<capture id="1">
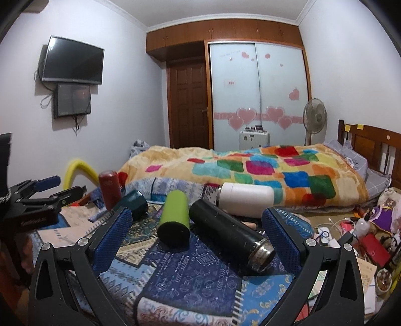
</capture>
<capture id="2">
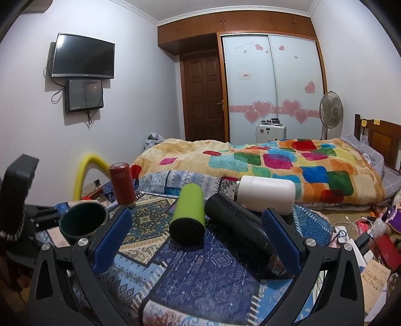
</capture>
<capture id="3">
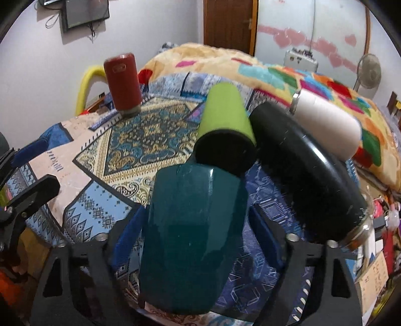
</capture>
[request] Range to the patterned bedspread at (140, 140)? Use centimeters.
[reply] 22.8 cm
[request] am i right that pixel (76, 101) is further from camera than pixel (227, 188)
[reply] yes
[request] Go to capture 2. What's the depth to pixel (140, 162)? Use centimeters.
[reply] 86.6 cm
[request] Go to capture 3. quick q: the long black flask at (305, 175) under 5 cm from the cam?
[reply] no
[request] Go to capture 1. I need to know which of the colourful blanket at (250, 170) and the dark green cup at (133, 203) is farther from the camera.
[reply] the colourful blanket
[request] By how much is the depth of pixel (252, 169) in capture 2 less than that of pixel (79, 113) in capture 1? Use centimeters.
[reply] 37.3 cm
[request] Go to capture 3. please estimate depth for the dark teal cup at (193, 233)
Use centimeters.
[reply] 7.6 cm
